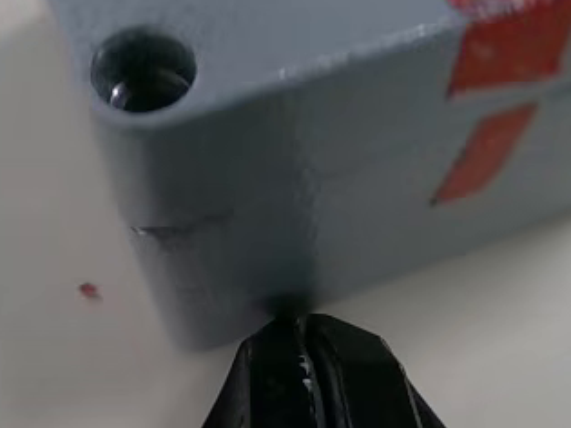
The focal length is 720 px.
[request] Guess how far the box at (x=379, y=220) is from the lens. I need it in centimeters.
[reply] 8.2 centimeters
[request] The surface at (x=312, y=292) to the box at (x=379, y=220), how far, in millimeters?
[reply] 17 millimeters
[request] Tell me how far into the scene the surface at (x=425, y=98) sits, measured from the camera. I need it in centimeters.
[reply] 6.6 centimeters
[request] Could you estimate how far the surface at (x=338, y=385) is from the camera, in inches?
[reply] 2.9 inches
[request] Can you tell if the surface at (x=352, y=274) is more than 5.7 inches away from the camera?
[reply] no
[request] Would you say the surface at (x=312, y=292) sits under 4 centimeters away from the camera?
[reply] no
